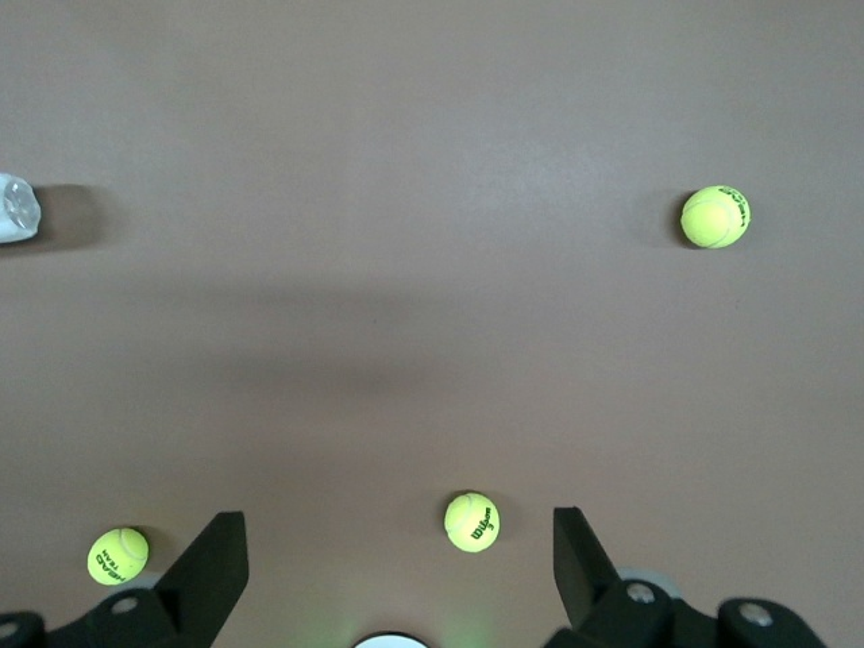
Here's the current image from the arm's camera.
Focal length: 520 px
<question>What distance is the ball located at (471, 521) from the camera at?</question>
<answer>Roughly 62.4 centimeters.</answer>
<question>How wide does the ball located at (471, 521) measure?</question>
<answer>Roughly 6.9 centimeters.</answer>
